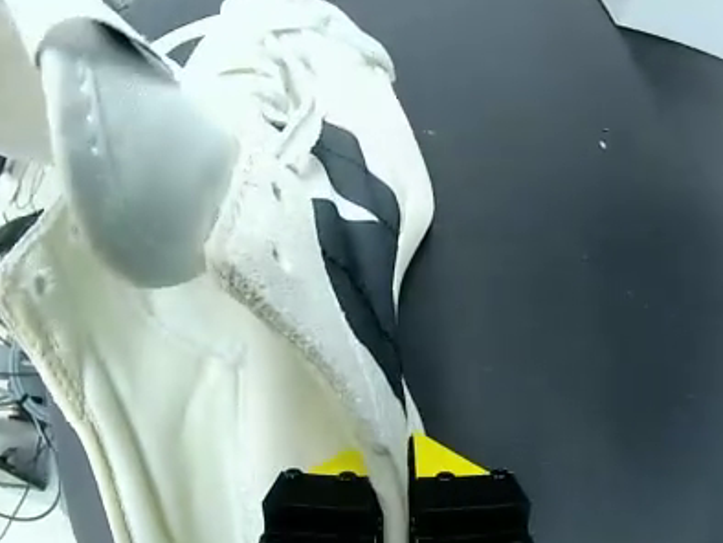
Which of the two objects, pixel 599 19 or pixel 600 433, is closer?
pixel 600 433

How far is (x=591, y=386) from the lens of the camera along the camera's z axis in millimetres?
156

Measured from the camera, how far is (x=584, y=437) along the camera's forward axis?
15.1 cm

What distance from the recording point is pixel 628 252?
16.8 cm

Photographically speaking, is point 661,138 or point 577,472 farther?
point 661,138

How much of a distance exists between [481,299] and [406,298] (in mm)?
34

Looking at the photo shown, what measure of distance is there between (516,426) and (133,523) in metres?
0.192

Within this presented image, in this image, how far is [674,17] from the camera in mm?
171

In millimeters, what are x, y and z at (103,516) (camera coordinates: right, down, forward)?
(-163, 143, 162)

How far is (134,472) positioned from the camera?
0.469 feet

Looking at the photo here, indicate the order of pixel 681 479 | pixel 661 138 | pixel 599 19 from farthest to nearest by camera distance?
1. pixel 599 19
2. pixel 661 138
3. pixel 681 479

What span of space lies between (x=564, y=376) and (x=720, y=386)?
11.5 cm

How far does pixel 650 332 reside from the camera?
0.158m

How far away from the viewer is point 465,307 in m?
0.170

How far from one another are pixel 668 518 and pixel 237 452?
23.3 cm

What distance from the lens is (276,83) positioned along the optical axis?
0.166 meters

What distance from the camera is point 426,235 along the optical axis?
0.581 ft

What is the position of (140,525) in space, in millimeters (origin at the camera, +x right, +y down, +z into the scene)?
(-111, 118, 135)

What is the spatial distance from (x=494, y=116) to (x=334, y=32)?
0.322 ft

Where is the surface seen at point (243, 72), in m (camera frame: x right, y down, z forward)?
(-0.061, -0.100, 0.171)

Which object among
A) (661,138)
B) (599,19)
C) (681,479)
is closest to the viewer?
(681,479)

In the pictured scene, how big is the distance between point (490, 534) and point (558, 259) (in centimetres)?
14.0
